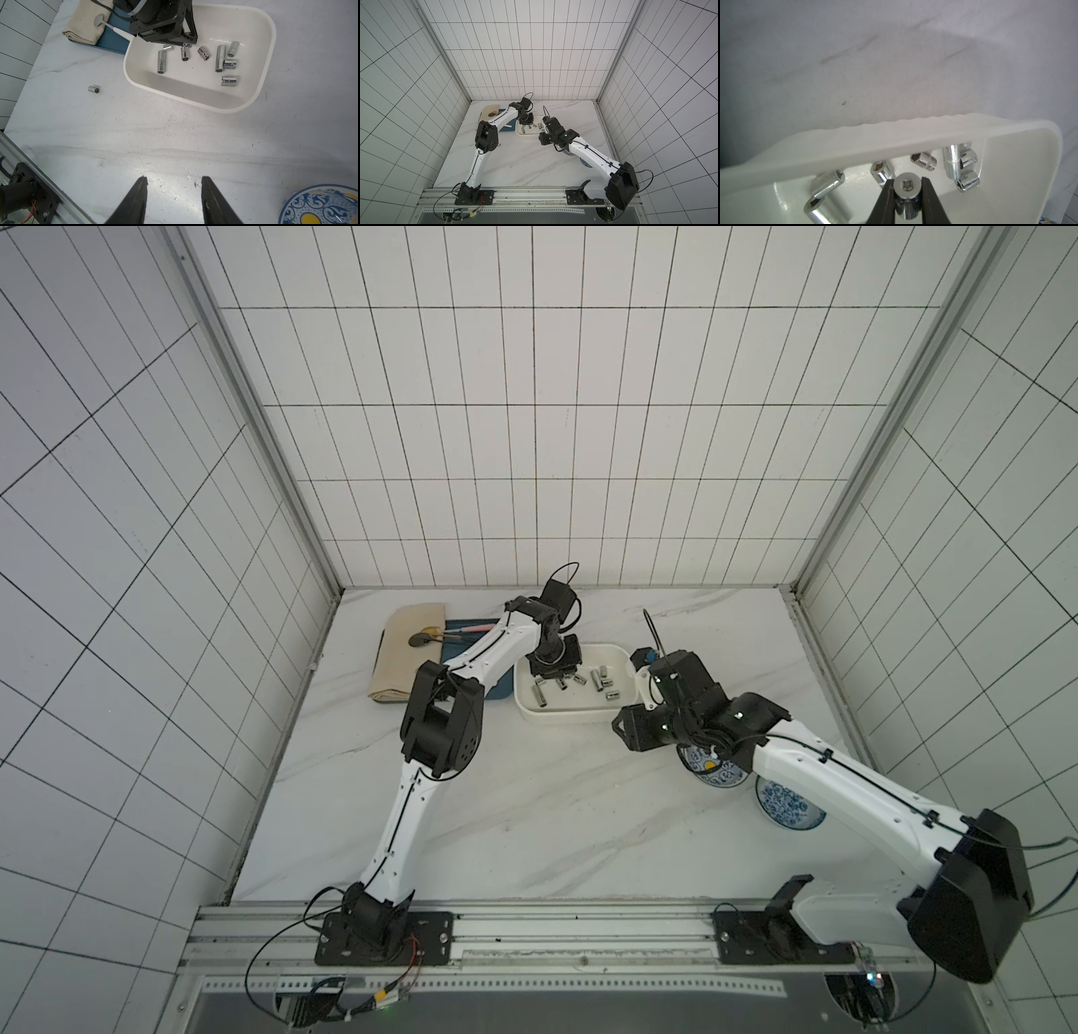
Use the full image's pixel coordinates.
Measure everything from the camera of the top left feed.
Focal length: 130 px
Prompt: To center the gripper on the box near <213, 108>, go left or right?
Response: right

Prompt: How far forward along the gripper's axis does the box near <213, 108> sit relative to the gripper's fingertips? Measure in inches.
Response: 4.3 inches

